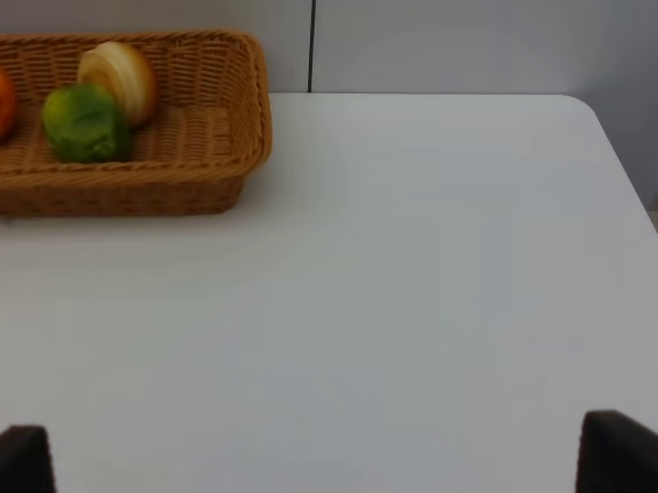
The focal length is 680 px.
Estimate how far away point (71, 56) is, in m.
0.61
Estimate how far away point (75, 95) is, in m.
0.53
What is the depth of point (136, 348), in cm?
46.4
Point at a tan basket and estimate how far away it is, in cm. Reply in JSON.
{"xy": [208, 136], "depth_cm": 61.3}
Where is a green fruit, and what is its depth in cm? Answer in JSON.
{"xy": [86, 126], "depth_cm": 52.3}
